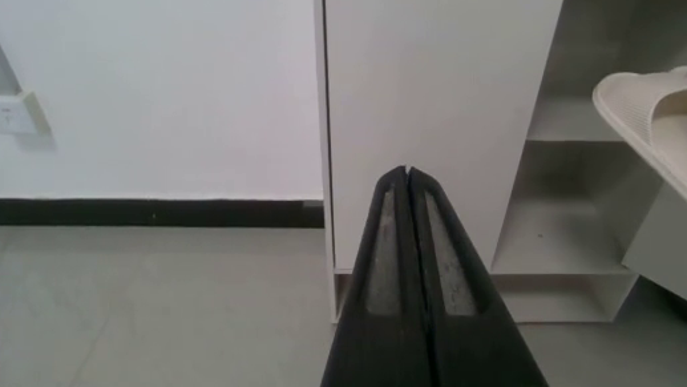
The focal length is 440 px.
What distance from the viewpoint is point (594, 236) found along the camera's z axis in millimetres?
585

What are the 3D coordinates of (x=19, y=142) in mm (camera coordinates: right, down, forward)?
(-489, -76, 676)

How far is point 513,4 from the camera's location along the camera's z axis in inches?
13.60

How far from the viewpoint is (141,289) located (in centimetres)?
65.9

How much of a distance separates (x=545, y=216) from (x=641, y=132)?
1.097ft

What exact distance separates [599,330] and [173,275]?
0.647 metres

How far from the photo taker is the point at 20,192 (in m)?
0.725

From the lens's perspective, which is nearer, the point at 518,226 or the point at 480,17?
the point at 480,17

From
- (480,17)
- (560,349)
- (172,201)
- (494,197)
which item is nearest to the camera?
(480,17)

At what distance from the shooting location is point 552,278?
2.141ft

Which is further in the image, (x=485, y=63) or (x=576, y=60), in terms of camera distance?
(x=576, y=60)

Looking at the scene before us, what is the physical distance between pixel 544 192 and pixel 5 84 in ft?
2.596

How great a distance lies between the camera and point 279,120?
64.4 centimetres

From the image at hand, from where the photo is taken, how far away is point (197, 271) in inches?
26.79

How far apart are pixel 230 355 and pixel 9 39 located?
0.511m

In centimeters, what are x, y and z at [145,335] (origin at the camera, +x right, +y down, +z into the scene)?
(-27.2, 19.6, 60.3)

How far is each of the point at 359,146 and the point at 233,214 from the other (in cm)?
37.1

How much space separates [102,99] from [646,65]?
0.733 m

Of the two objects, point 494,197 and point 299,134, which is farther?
point 299,134

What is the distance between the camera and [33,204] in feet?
2.393

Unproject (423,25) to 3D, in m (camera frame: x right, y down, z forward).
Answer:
(0.067, -0.140, 0.357)

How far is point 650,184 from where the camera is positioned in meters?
0.494

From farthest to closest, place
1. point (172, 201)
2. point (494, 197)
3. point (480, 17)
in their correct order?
point (172, 201) → point (494, 197) → point (480, 17)
